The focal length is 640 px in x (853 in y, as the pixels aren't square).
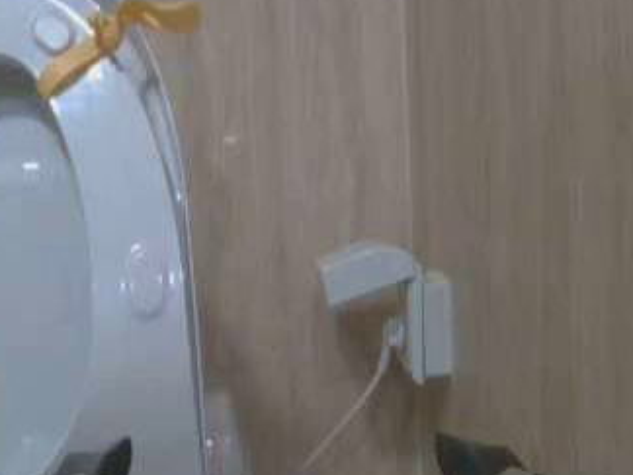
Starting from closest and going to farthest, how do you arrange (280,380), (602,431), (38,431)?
(602,431)
(38,431)
(280,380)

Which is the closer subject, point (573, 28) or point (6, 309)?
point (573, 28)

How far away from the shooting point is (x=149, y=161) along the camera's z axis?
54.4cm

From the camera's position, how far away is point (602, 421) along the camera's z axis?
0.480 meters

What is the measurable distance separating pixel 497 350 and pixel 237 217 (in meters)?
0.354

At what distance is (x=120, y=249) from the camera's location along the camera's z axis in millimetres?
522

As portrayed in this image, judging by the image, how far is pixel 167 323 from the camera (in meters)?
0.511

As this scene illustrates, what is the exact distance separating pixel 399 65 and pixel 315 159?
0.150 metres

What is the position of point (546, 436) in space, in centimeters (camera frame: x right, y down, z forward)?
(20.3, 13.3, 57.3)

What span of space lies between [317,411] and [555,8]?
46.9cm

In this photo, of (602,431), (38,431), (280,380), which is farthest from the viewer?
(280,380)

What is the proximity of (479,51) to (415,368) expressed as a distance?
289mm

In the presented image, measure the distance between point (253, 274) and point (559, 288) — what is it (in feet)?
1.344

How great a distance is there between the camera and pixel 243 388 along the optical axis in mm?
821

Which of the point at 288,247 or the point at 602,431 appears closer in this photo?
the point at 602,431

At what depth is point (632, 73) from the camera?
43.3 centimetres

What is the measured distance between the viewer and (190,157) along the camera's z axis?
83.1 centimetres

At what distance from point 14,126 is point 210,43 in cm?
31.6

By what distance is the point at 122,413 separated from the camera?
49.6 cm

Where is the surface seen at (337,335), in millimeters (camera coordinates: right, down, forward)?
(26, 96, 832)

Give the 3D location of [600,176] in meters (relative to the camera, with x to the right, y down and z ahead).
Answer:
(0.205, -0.033, 0.473)

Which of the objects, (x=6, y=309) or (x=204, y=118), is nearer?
(x=6, y=309)

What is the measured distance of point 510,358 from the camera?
25.18 inches
